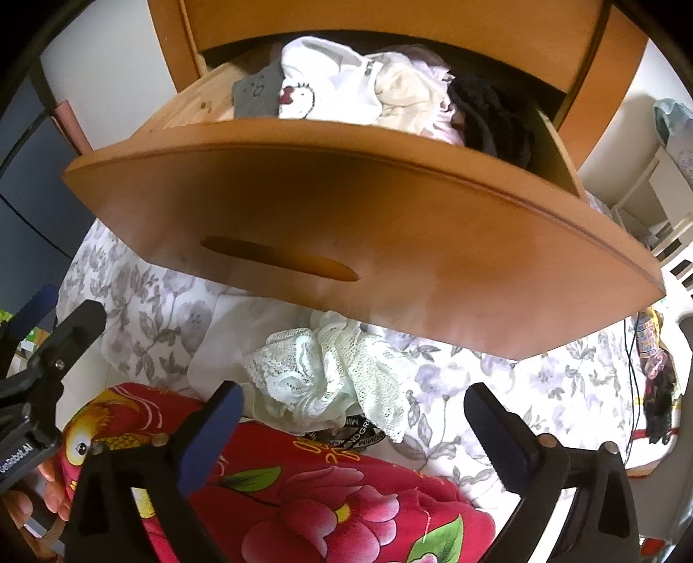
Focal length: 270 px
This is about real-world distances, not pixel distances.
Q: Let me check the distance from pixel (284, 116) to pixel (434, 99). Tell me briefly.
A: The Euclidean distance from pixel (284, 116) to pixel (434, 99) measures 12.8cm.
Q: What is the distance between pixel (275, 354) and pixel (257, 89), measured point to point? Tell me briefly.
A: The 3D distance between pixel (275, 354) and pixel (257, 89) comes to 26.6cm.
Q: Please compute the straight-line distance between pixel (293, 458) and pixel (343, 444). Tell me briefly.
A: distance from pixel (293, 458) to pixel (343, 444) is roughly 8.5cm
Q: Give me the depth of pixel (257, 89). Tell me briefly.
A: Pixel (257, 89) lies at roughly 19.6cm from the camera.
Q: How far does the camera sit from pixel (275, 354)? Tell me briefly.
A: Looking through the camera, pixel (275, 354) is about 20.3cm away.
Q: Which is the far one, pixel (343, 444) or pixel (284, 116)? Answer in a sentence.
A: Between pixel (343, 444) and pixel (284, 116), the one lying at greater depth is pixel (343, 444).
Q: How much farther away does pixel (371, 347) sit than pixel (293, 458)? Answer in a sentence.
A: Relative to the camera, pixel (371, 347) is deeper than pixel (293, 458) by 5.6cm.
